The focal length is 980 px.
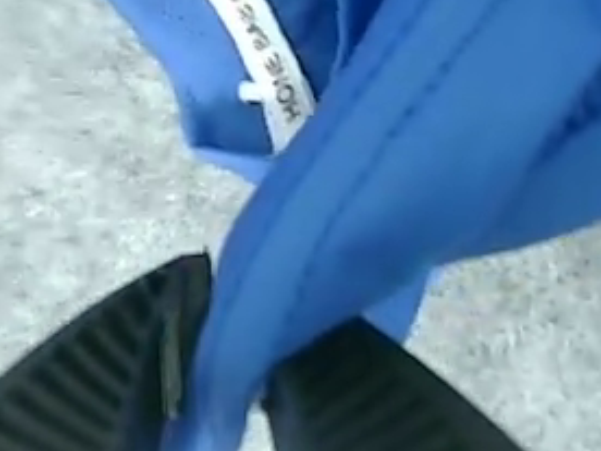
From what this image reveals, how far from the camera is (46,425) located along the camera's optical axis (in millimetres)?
101

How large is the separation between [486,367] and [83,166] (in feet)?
0.324

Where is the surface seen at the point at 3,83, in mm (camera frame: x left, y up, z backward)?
(62, 29, -201)

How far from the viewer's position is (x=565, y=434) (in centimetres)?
22.9

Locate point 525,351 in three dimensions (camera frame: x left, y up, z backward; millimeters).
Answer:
(-49, -27, -222)

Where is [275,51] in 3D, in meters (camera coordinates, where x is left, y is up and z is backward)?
(0.004, 0.030, -0.168)

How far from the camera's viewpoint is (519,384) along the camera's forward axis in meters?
0.225

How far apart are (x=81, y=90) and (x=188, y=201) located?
33 millimetres

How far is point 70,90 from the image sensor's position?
20.1 cm

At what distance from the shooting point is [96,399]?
0.105 meters

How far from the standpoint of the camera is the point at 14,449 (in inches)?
3.81

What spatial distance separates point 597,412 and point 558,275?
0.115 feet

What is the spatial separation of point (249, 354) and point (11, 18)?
11.0cm

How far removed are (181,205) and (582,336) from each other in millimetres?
91

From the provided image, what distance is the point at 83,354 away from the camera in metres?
0.111

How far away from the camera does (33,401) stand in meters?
0.103

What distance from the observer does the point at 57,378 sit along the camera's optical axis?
10.7 centimetres
